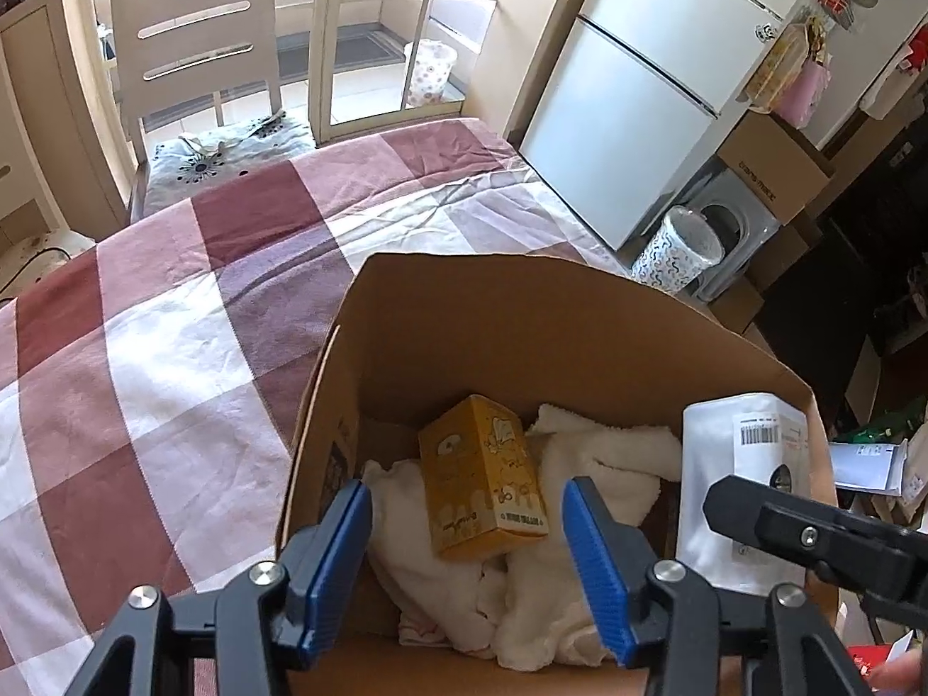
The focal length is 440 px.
Q1. Hey, how wide's the yellow carton? Answer in mm. Number only.
A1. 65

Q2. i need the depth for the cardboard box
Answer in mm. Number only.
A2. 187

Q3. Next, the distance between the yellow carton located at column 482, row 477 and the cardboard box located at column 514, row 327. Answer in mm. Number only.
A3. 83

